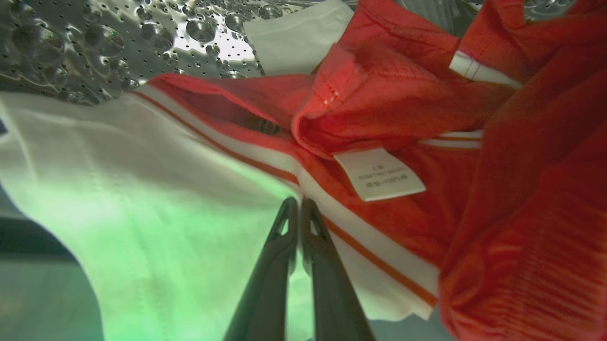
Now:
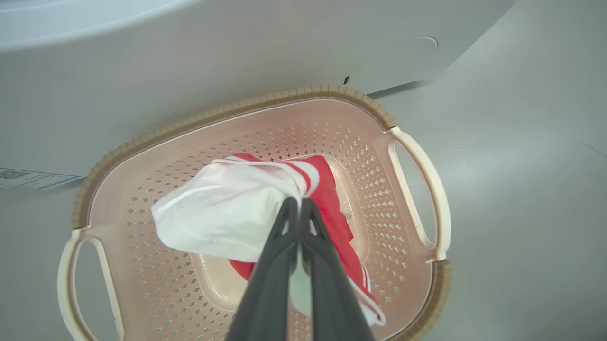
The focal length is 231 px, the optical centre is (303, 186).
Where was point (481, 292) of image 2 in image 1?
out of view
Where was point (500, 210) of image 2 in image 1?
out of view
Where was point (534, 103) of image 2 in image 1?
out of view
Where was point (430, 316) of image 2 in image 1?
out of view
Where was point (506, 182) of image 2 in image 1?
out of view
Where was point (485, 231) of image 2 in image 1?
out of view
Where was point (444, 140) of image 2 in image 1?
out of view
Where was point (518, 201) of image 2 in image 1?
out of view
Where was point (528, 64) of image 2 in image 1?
out of view
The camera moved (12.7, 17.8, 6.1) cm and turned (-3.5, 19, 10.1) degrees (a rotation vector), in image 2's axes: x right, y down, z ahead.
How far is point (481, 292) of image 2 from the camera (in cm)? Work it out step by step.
Match in image 1: out of view, so can't triangulate
Depth by eye ≈ 34.1 cm
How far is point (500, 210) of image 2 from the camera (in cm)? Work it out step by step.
Match in image 1: out of view, so can't triangulate
Depth by eye ≈ 35.8 cm
